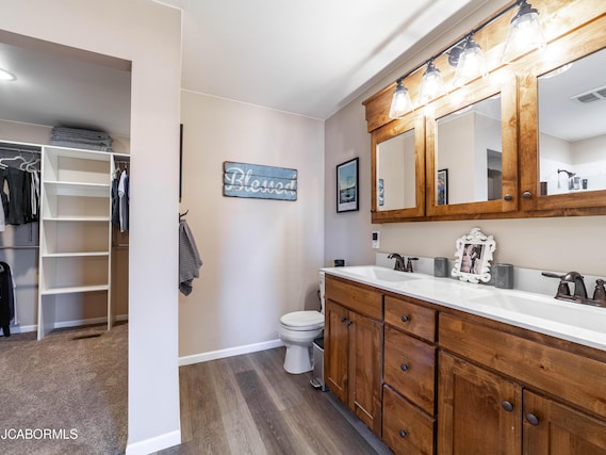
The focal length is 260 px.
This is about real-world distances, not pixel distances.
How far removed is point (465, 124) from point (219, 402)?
2372 millimetres

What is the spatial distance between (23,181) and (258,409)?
3383 millimetres

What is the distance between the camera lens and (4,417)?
162 centimetres

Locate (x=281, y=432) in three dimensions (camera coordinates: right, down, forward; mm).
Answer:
(-125, 1203, 1540)

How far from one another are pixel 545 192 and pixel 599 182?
0.16 metres

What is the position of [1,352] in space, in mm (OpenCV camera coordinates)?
(-2875, 1190, 2461)

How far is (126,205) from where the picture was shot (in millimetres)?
2728

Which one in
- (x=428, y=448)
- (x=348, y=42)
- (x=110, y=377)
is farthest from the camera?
(x=110, y=377)

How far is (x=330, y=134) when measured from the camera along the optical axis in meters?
2.84

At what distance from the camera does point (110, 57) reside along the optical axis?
1327 mm

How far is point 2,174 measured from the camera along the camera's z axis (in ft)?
8.91

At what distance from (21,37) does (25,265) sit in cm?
288

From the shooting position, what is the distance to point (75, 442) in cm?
144

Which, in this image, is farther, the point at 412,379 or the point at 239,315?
the point at 239,315

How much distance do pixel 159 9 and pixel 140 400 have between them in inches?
83.2

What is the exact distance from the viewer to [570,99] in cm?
114

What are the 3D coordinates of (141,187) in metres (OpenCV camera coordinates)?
(-0.86, -0.21, 1.38)

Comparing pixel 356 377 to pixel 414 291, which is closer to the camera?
pixel 414 291

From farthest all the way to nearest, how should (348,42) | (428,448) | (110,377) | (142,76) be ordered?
(110,377) → (348,42) → (142,76) → (428,448)

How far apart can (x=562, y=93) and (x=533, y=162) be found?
0.30 m

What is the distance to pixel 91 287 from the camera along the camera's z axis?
293 centimetres

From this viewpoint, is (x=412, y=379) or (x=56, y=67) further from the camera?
(x=56, y=67)

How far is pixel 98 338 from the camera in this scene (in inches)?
112
